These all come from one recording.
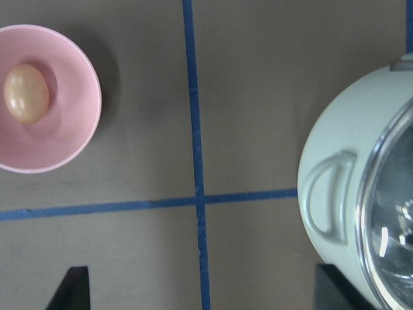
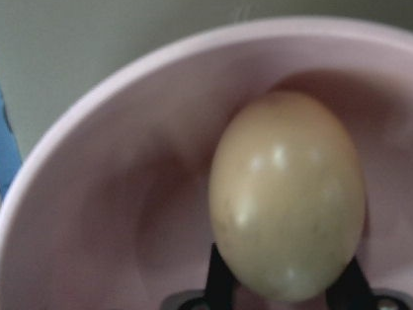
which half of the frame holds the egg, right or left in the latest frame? Right
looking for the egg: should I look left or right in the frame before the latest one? Left
